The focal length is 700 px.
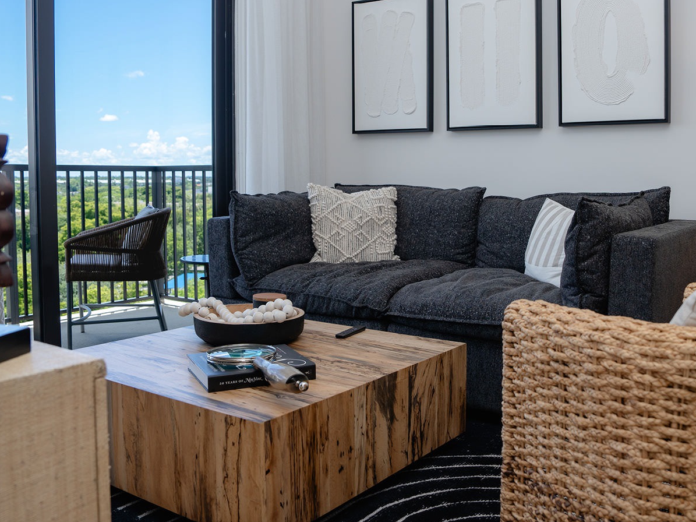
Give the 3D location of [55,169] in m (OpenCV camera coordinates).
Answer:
(-1.41, -0.44, 3.44)

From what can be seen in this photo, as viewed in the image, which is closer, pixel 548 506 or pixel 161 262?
pixel 548 506

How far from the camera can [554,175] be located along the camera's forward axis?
3675mm

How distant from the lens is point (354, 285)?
3.05 meters

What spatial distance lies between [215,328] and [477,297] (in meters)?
1.03

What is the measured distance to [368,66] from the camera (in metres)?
4.30

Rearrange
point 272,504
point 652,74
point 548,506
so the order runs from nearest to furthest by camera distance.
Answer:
1. point 548,506
2. point 272,504
3. point 652,74

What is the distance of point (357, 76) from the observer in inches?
171

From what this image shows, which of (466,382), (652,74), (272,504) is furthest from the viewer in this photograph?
(652,74)

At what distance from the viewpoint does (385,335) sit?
2436mm

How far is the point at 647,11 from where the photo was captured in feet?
10.8

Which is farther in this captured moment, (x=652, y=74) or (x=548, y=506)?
(x=652, y=74)

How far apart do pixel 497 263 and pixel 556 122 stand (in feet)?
2.82

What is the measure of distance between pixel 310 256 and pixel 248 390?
1816 mm

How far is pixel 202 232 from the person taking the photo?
4992mm

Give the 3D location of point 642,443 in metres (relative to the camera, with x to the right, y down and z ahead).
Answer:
(0.45, 0.28, 1.05)

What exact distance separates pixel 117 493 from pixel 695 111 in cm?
293

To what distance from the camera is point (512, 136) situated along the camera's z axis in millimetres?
3795

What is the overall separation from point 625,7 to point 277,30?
2.02 m

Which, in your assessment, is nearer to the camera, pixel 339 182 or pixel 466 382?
pixel 466 382

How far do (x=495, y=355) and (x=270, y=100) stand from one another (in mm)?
2393

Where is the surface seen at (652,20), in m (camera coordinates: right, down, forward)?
(1.46, -1.15, 3.27)

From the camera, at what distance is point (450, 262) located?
351 centimetres
